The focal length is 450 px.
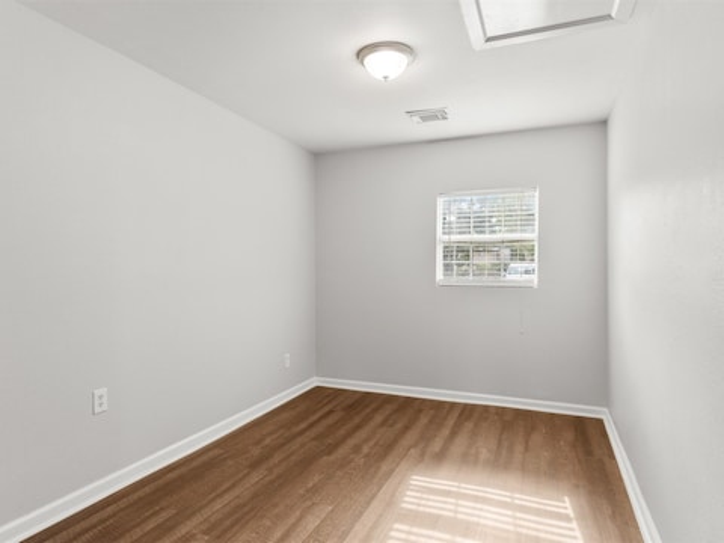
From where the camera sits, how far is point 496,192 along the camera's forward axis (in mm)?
4082

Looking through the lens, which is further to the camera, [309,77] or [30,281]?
[309,77]

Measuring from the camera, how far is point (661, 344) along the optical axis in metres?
1.92

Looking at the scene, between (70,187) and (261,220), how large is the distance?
66.7 inches

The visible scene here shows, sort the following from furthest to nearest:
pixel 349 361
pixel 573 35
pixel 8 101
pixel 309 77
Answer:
pixel 349 361 > pixel 309 77 > pixel 573 35 > pixel 8 101

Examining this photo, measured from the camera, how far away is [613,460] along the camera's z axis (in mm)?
2897

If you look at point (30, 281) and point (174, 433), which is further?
point (174, 433)

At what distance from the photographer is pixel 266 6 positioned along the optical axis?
200 centimetres

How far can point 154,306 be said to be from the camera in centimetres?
272

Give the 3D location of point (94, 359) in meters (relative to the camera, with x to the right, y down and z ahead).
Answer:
(-1.41, 0.46, 2.34)

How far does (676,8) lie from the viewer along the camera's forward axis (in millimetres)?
1642

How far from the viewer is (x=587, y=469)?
9.13ft

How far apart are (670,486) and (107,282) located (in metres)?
2.74

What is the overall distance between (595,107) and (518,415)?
8.12 feet

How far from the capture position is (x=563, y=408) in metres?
3.87

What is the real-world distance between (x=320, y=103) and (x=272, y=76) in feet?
1.78

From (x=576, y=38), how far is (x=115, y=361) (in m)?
2.99

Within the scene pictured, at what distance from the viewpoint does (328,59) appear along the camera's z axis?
2.52 metres

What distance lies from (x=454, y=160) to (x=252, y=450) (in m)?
2.98

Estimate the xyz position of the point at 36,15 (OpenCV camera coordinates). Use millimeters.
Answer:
(-1501, -1179, 2039)

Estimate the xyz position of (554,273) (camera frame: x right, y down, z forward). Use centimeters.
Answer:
(164, 2, 391)

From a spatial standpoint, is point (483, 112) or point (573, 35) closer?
point (573, 35)

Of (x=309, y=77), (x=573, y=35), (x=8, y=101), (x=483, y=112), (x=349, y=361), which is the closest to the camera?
(x=8, y=101)
